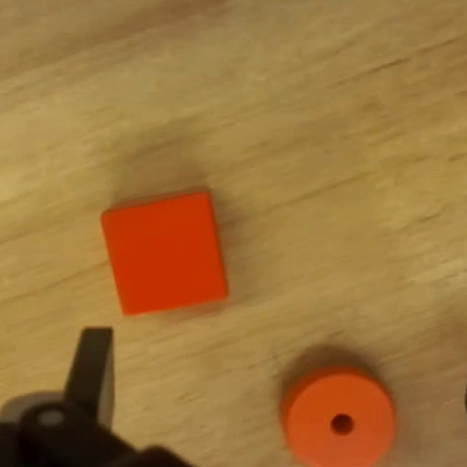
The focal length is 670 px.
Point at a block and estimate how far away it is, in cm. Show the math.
Position in the image: (161, 237)
Edges: (110, 264), (218, 243)
Span in pixels = √((218 - 110)² + (264 - 243)²) = 110 px
Physical span ≈ 3.2 cm
Distance from the camera = focal length × physical span / span in pixels = 670 × 3.2 / 110 = 19.5 cm
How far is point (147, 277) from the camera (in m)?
0.196
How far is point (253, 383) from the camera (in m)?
0.231
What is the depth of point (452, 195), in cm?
21.5
